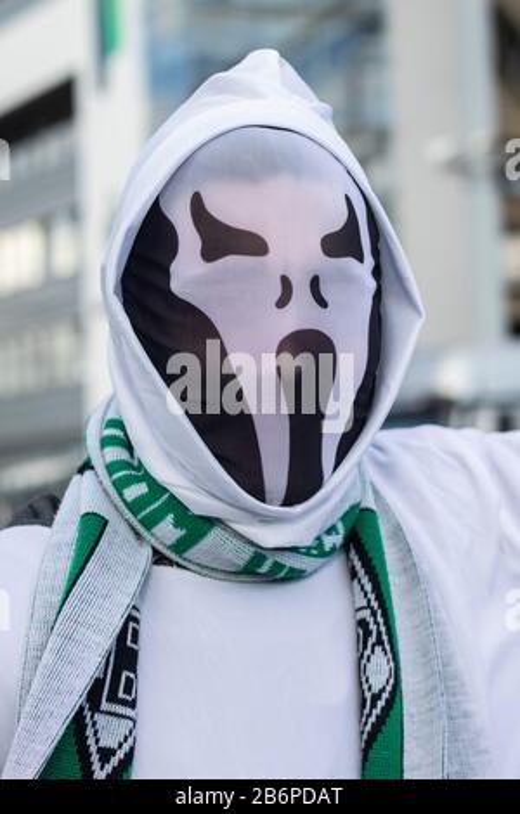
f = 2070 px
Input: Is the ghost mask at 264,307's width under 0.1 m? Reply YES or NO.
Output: NO
